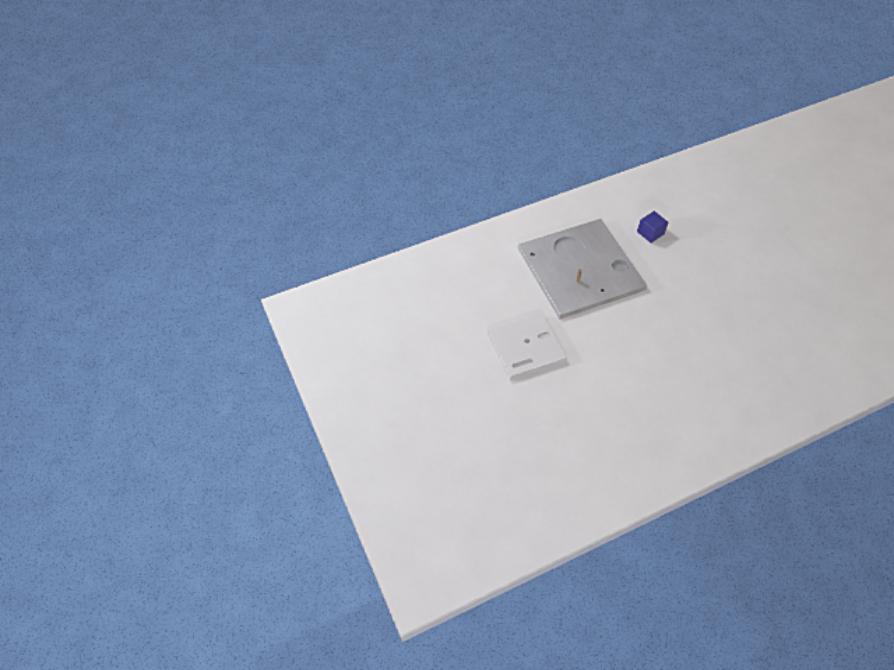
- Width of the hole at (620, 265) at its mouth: 26 millimeters
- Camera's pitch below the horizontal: 56°
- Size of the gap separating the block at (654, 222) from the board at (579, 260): 47 millimeters
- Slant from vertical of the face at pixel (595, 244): 90°
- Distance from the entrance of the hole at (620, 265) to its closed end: 8 millimeters
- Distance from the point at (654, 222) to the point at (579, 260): 142 millimeters
